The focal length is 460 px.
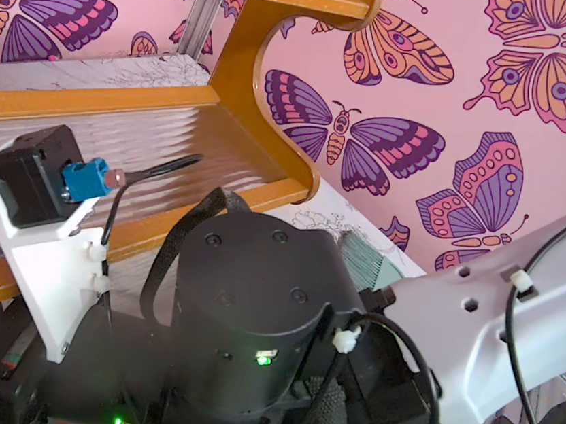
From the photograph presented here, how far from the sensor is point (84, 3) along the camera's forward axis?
26.20 inches

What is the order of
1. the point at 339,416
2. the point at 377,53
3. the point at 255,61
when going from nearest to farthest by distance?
the point at 339,416 < the point at 255,61 < the point at 377,53

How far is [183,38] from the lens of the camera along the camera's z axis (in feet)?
2.908

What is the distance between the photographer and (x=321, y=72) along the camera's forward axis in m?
0.806

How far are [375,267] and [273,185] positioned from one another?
32.1cm

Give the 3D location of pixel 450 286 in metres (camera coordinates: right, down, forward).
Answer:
(0.082, 0.036, 0.248)

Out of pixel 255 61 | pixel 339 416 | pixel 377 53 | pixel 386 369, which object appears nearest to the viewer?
pixel 339 416

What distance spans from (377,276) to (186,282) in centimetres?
51.4

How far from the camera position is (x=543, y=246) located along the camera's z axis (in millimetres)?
241

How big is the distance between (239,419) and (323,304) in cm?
6.2

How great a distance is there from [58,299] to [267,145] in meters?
0.261

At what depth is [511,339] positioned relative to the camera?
0.728ft

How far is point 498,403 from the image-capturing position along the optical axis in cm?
22.6

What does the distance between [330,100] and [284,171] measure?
1.414ft

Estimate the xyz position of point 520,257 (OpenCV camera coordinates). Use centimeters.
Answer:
(11.4, 2.1, 24.5)

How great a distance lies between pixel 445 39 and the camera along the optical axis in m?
0.701

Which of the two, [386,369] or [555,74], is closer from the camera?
[386,369]

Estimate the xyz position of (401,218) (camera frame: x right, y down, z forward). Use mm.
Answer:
(187, 11, 797)

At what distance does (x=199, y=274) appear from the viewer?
165 millimetres

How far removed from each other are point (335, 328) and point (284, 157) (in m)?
0.256

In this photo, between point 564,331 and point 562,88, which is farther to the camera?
point 562,88

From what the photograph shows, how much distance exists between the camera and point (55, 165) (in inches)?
6.86

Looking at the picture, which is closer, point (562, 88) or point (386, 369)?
point (386, 369)
